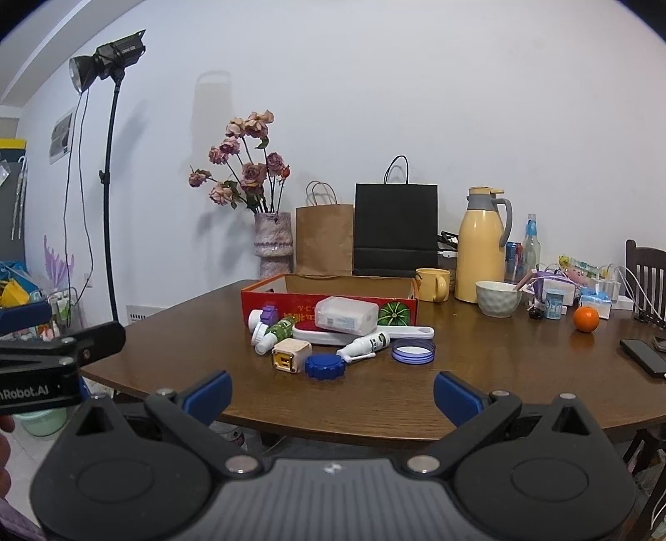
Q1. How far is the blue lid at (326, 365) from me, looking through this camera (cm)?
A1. 39.4 centimetres.

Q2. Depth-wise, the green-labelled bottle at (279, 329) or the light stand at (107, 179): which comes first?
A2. The green-labelled bottle.

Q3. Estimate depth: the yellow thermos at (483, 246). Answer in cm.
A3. 72.5 centimetres.

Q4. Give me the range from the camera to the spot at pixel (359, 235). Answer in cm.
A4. 93.1 centimetres.

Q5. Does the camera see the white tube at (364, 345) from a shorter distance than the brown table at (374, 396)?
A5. No.

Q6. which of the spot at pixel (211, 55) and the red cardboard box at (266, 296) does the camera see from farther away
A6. The spot at pixel (211, 55).

